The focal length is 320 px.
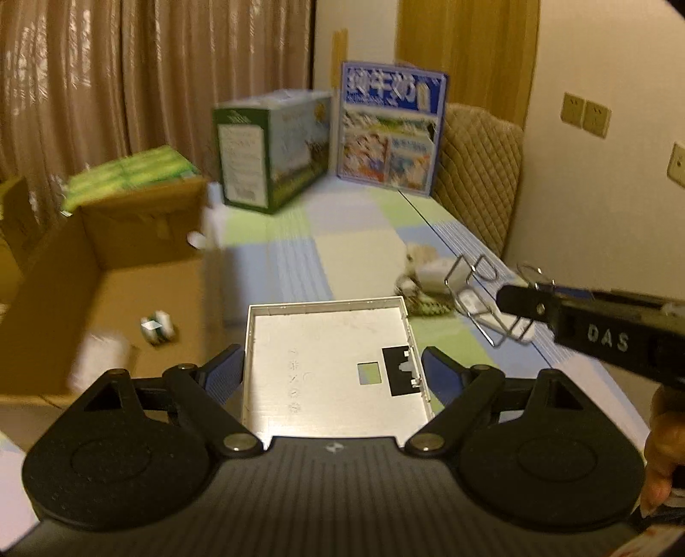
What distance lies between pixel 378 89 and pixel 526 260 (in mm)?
756

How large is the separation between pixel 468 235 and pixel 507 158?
0.447m

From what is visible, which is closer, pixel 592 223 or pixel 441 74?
pixel 441 74

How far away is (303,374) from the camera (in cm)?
14.4

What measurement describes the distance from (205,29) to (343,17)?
65.9 cm

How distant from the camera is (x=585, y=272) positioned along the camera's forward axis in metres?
0.727

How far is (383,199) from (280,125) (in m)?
0.270

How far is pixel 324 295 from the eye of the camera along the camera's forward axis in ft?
1.371

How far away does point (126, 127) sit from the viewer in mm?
1148

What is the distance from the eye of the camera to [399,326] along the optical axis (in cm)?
16.2

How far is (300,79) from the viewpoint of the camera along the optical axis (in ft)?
4.253

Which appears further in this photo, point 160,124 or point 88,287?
point 160,124

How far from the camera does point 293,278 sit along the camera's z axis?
1.449 ft

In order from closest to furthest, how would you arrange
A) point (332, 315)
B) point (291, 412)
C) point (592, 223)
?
point (291, 412) → point (332, 315) → point (592, 223)

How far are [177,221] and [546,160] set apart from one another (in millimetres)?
1003

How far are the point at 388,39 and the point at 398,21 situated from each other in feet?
0.212

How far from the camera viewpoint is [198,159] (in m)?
1.417

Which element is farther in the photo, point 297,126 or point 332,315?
point 297,126

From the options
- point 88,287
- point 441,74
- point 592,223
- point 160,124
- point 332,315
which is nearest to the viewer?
point 332,315

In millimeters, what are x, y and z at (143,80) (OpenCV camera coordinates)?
(-835, -839, 1025)

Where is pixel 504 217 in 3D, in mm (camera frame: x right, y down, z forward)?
(541, -174, 909)

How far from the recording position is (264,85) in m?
1.253

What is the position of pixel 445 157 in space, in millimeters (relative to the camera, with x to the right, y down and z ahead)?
(287, -296, 754)
